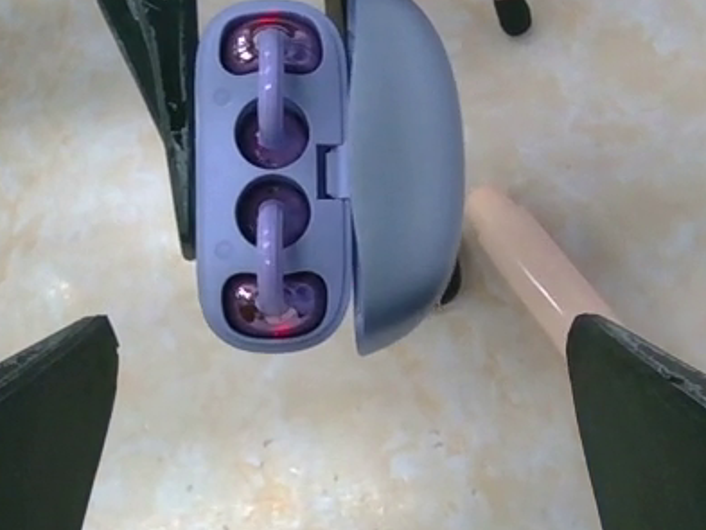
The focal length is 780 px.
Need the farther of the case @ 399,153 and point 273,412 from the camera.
point 273,412
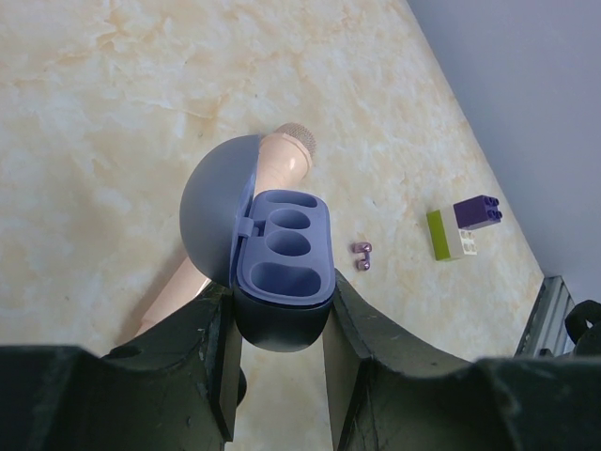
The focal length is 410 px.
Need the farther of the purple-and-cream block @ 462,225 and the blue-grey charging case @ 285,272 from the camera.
purple-and-cream block
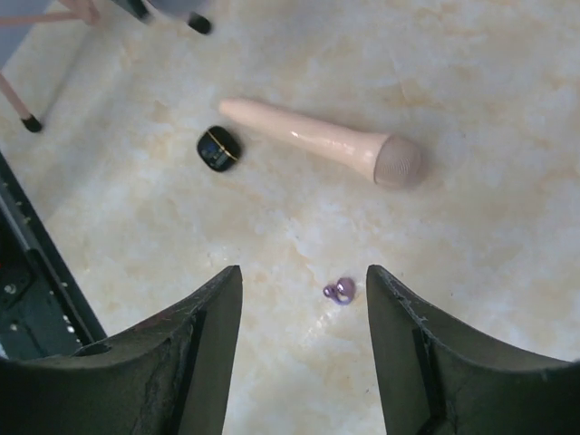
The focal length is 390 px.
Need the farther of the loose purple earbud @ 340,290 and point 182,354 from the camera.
loose purple earbud @ 340,290
